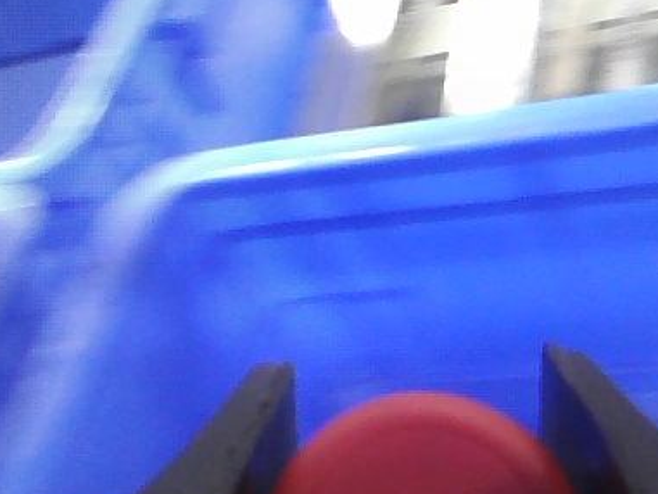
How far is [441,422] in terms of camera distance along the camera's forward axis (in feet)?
0.296

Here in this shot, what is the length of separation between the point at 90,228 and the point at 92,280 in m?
0.078

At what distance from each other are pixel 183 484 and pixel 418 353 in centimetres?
28.5

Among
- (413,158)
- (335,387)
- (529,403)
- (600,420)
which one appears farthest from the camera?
(335,387)

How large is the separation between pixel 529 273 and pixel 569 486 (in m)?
0.213

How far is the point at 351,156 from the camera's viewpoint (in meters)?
0.273

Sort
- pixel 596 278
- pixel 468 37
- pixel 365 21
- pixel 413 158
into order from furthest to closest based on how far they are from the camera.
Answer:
pixel 365 21, pixel 468 37, pixel 596 278, pixel 413 158

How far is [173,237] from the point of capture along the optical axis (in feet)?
1.000

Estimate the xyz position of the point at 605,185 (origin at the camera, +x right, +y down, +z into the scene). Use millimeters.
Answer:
(86, -19, 255)

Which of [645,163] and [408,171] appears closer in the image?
[645,163]

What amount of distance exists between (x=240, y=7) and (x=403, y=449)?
41.3cm

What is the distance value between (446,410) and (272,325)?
263mm

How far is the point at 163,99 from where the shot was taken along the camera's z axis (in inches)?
15.93

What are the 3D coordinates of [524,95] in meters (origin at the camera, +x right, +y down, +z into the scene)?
(0.110, -0.086, 0.468)

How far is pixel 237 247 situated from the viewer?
1.057 ft

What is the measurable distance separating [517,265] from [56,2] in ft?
1.675

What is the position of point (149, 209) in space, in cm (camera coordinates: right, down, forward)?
(-6.2, -1.3, 30.1)

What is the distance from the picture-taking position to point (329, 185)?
284 millimetres

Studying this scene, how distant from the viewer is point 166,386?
0.299m

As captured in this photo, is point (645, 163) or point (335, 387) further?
point (335, 387)

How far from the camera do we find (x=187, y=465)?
0.091 meters

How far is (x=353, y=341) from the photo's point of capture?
0.367 m

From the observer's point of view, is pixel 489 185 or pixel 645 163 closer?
pixel 645 163
